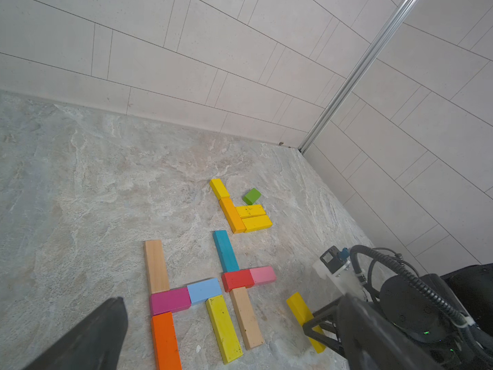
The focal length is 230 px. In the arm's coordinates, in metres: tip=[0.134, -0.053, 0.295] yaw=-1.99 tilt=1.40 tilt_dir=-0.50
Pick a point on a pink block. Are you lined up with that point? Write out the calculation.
Pink block: at (173, 300)
Going straight down, the gripper lands: below the picture
Error right in the picture ≈ 0.028 m
Error up in the picture ≈ 0.122 m
Picture right, in the arm's axes = (cos(yaw), sin(yaw)) = (cos(-1.99), sin(-1.99)) = (-0.407, -0.913)
Picture up, in the arm's axes = (-sin(yaw), cos(yaw)) = (0.913, -0.407)
Move = error right × picture right + error up × picture up = 0.028 × (-0.407, -0.913) + 0.122 × (0.913, -0.407) = (0.100, -0.075) m
Goal = tip + move = (0.134, -0.053) + (0.100, -0.075) = (0.234, -0.128) m
Distance to move = √(0.100² + (-0.075)²) = 0.125 m
Lined up (within 0.02 m)? 0.125 ≥ 0.02, so no
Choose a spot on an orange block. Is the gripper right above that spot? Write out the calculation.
Orange block: at (166, 350)
Going straight down, the gripper lands: below the picture
Error right in the picture ≈ 0.031 m
Error up in the picture ≈ 0.062 m
Picture right, in the arm's axes = (cos(yaw), sin(yaw)) = (cos(-1.99), sin(-1.99)) = (-0.407, -0.913)
Picture up, in the arm's axes = (-sin(yaw), cos(yaw)) = (0.913, -0.407)
Move = error right × picture right + error up × picture up = 0.031 × (-0.407, -0.913) + 0.062 × (0.913, -0.407) = (0.044, -0.054) m
Goal = tip + move = (0.134, -0.053) + (0.044, -0.054) = (0.178, -0.107) m
Distance to move = √(0.044² + (-0.054)²) = 0.070 m
Lined up (within 0.02 m)? 0.070 ≥ 0.02, so no
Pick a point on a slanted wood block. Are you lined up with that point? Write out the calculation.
Slanted wood block: at (155, 261)
Going straight down, the gripper lands: below the picture
Error right in the picture ≈ -0.015 m
Error up in the picture ≈ 0.173 m
Picture right, in the arm's axes = (cos(yaw), sin(yaw)) = (cos(-1.99), sin(-1.99)) = (-0.407, -0.913)
Picture up, in the arm's axes = (-sin(yaw), cos(yaw)) = (0.913, -0.407)
Move = error right × picture right + error up × picture up = -0.015 × (-0.407, -0.913) + 0.173 × (0.913, -0.407) = (0.164, -0.057) m
Goal = tip + move = (0.134, -0.053) + (0.164, -0.057) = (0.298, -0.110) m
Distance to move = √(0.164² + (-0.057)²) = 0.174 m
Lined up (within 0.02 m)? 0.174 ≥ 0.02, so no
